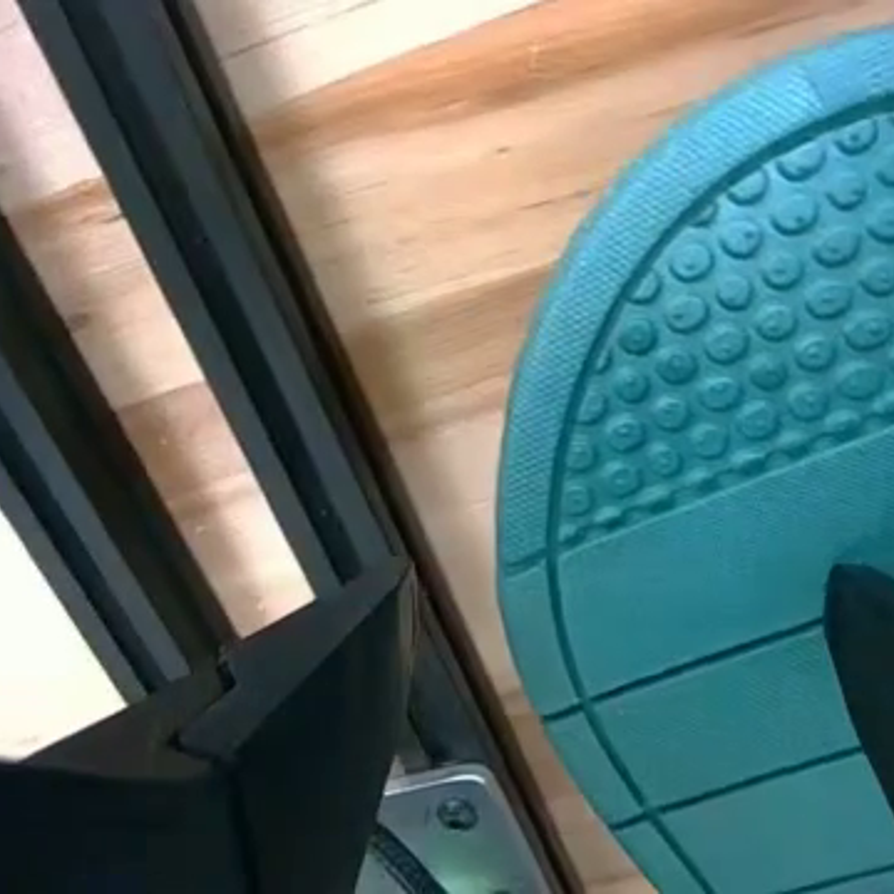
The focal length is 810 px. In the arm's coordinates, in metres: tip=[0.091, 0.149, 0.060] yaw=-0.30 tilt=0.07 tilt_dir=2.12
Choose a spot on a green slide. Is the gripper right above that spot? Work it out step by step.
Green slide: at (877, 358)
Spot straight below the gripper: (623, 568)
Gap right in the image ≈ 0.033 m
Gap up in the image ≈ 0.031 m
Image right, in the arm's axes = (cos(yaw), sin(yaw)) = (cos(-0.30), sin(-0.30)) = (0.955, -0.296)
Image up, in the arm's axes = (-sin(yaw), cos(yaw)) = (0.296, 0.955)
Move = gap right × image right + gap up × image up = 0.033 × (0.955, -0.296) + 0.031 × (0.296, 0.955) = (0.041, 0.020) m
New position = tip + move = (0.091, 0.149) + (0.041, 0.020) = (0.132, 0.169) m
Length of the move = √(0.041² + 0.020²) = 0.046 m
Lined up (within 0.02 m)? 0.046 ≥ 0.02, so no
